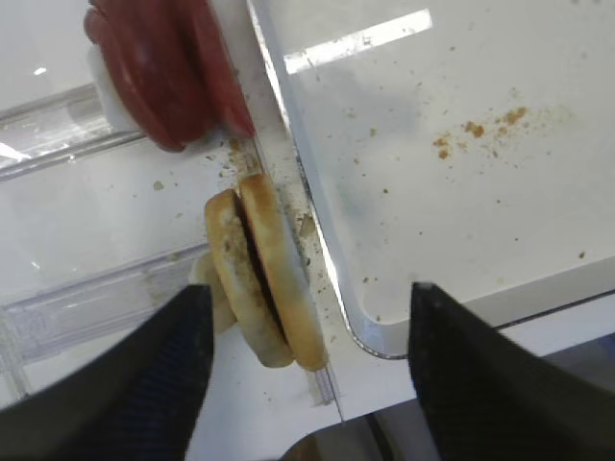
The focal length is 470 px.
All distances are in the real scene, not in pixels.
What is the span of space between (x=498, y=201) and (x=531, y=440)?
236 mm

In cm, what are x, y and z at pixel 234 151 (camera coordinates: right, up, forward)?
(-4.2, 3.3, 26.8)

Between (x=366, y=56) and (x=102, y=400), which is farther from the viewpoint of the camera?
(x=366, y=56)

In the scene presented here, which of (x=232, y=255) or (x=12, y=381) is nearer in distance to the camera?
(x=232, y=255)

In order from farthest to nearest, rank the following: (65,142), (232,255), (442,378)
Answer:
(65,142), (232,255), (442,378)

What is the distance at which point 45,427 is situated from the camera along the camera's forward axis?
0.060 m

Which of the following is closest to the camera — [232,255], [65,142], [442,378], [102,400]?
[102,400]

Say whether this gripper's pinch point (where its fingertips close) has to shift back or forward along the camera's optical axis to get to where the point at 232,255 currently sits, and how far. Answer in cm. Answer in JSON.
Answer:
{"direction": "forward", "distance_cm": 7.0}

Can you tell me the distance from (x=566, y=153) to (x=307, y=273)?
0.168 m

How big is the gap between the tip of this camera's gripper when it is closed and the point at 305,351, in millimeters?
72

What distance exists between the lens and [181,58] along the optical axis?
0.216 m

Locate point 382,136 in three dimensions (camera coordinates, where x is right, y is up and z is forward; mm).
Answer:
(43, 41, 269)

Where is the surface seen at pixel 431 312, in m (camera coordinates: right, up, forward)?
(0.026, -0.022, 0.101)

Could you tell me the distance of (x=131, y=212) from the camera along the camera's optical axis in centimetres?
26.9

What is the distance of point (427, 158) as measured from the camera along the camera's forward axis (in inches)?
10.73

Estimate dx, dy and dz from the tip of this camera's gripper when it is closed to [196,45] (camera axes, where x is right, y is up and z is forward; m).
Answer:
(-0.050, 0.099, 0.085)

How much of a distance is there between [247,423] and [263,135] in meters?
0.174

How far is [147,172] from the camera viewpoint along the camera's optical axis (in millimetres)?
267

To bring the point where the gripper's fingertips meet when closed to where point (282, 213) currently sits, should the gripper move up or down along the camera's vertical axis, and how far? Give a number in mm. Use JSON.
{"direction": "up", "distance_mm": 26}

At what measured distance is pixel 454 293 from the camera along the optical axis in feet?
0.932

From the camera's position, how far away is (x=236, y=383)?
28.6 cm

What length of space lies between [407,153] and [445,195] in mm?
34

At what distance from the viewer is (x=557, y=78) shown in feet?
0.892

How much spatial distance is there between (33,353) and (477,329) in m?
0.273

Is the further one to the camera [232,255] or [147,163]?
[147,163]

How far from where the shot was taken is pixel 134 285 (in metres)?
0.274

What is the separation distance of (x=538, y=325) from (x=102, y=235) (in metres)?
0.266
